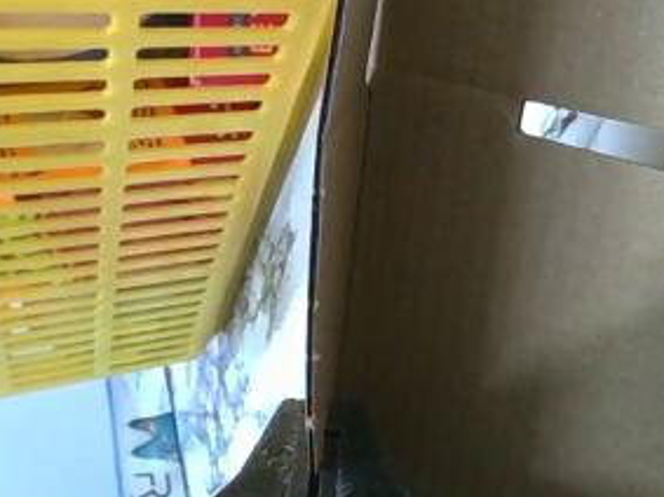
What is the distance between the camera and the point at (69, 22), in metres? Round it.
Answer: About 0.25 m from the camera.
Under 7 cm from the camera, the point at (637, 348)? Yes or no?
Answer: No
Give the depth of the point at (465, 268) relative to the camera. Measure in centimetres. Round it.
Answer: 21 cm or so.
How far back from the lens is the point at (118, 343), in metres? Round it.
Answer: Maybe 0.46 m.
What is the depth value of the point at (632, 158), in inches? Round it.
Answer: 6 in.
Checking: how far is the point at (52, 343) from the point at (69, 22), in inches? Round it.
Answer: About 9 in, straight-line.
